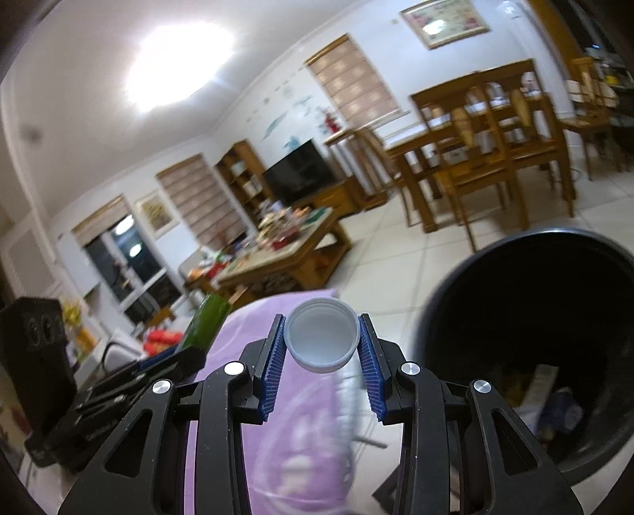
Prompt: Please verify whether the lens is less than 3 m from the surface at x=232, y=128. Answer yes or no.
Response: No

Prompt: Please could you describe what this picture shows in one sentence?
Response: A black gripper with blue-lined fingers holds a small round whitish object beside a large black bin, with a tiled room containing wooden furniture and a television in the background.

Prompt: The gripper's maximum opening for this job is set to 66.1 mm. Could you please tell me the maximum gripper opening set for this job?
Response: 66.1 mm

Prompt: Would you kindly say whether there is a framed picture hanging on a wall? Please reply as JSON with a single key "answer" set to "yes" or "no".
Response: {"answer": "yes"}

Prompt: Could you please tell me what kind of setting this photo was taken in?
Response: Inside a home

